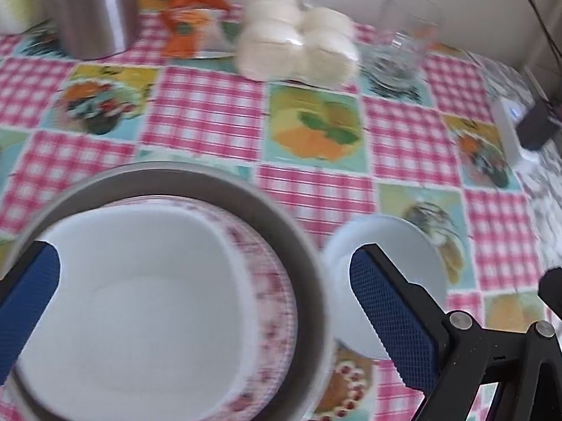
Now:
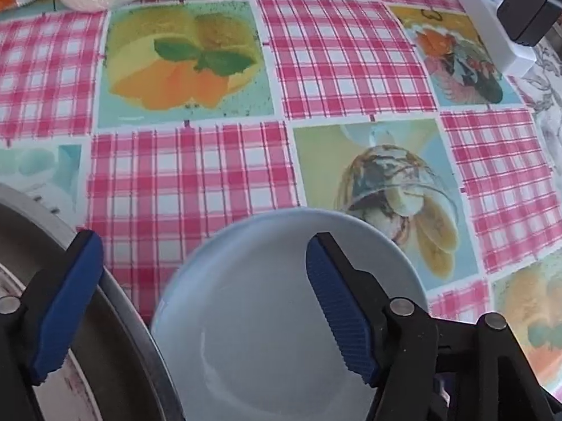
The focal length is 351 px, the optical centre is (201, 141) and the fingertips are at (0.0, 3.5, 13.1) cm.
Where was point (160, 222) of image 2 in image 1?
[301, 221]
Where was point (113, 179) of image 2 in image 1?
[273, 192]
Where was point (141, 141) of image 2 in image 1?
[291, 173]
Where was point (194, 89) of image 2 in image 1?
[322, 149]
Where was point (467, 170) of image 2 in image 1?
[475, 226]
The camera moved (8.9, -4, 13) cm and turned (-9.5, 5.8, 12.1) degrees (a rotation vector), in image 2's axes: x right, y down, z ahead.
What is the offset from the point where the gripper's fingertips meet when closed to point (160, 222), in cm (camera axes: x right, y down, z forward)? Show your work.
In image 1: (301, 221)
Lens distortion: too large to triangulate
Depth ≈ 18.9 cm
Right of the camera ≈ -2.3 cm
Down from the camera ≈ 4.5 cm
From the fingertips = (right, down, depth) - fingertips = (-2.3, 4.5, 18.9) - (0.0, 3.5, 13.1) = (-2.3, 1.0, 5.8) cm
Would closing now pinch that exact spot? no
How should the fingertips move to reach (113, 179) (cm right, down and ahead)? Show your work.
In image 1: (273, 192)
Lens distortion: small
Corrected for the turn = (273, 192) rotated by (9.5, -5.8, -12.1) degrees = (239, 121)
Shift in x = 239 - 113 = 126 px
Pixels from centre = 239 - 201 = 38 px
Depth = (focal length × move right - pixels from centre × move ahead) / shift = (351 × 8.9 - 38 × 13) / 126 = (3123.9 - 494) / 126 = 2629.9 / 126 = 20.9 cm
Right of the camera ≈ -5.4 cm
Down from the camera ≈ 2.3 cm
From the fingertips = (right, down, depth) - fingertips = (-5.4, 2.3, 20.9) - (0.0, 3.5, 13.1) = (-5.4, -1.2, 7.8) cm
Would closing now pinch that exact spot? no
